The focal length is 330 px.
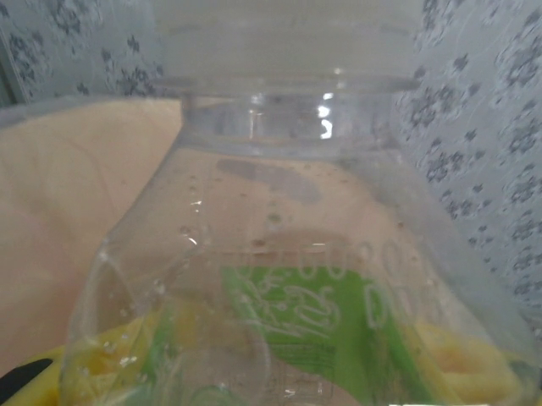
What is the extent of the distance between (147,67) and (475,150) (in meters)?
0.354

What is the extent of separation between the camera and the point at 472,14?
264mm

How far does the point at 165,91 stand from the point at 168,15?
0.250 ft

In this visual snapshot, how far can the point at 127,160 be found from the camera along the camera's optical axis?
0.227 metres

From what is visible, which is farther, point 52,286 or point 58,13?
point 58,13

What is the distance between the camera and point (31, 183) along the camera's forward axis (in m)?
0.179

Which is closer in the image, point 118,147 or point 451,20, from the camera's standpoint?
point 118,147

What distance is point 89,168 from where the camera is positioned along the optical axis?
0.206 m

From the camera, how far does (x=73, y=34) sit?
0.993 feet

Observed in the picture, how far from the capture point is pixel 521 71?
0.963ft

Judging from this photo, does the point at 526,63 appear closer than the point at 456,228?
Yes

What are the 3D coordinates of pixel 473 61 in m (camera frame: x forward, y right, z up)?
(0.291, 0.176, 0.126)

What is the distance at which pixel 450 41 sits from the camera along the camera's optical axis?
28.0 centimetres

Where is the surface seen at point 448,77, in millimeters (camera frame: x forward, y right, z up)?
(303, 160, 116)

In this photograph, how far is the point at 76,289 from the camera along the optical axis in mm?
247

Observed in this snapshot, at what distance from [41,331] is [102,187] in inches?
4.19

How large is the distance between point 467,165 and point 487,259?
0.696 ft
